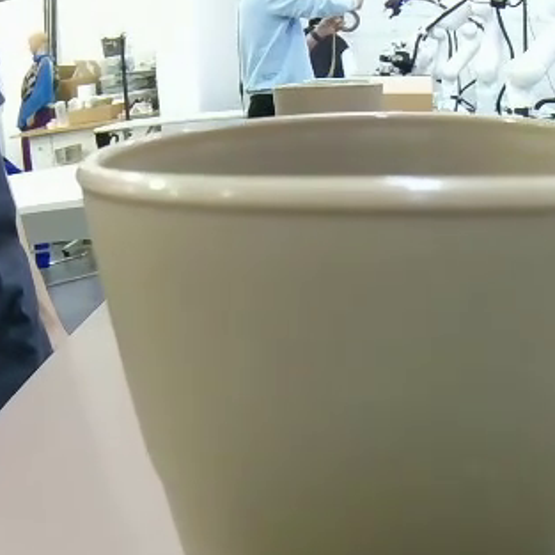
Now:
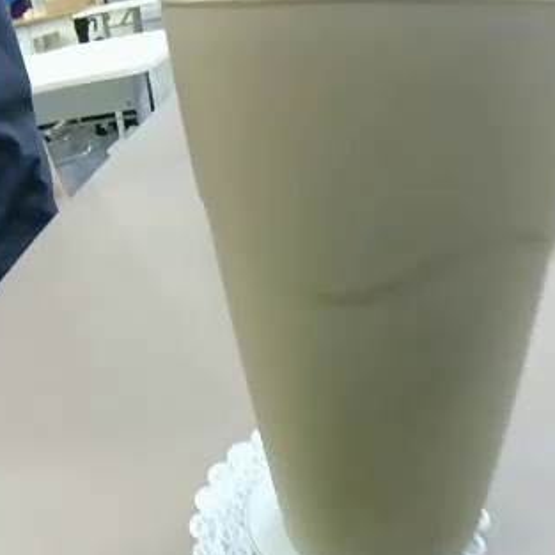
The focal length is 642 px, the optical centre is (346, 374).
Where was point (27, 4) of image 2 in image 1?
[51, 114]
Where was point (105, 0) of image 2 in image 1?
[127, 116]
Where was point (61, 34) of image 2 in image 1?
[83, 147]
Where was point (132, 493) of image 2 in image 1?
out of view
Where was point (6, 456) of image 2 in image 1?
out of view
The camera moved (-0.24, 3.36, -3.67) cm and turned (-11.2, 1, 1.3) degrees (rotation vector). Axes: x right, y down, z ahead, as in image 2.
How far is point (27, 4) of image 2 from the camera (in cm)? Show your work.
Same point in image 1: (51, 114)
Lens distortion: too large to triangulate
Depth ≈ 361.1 cm
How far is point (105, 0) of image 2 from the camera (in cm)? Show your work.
Same point in image 1: (127, 116)
Lens distortion: too large to triangulate
Depth ≈ 330.3 cm
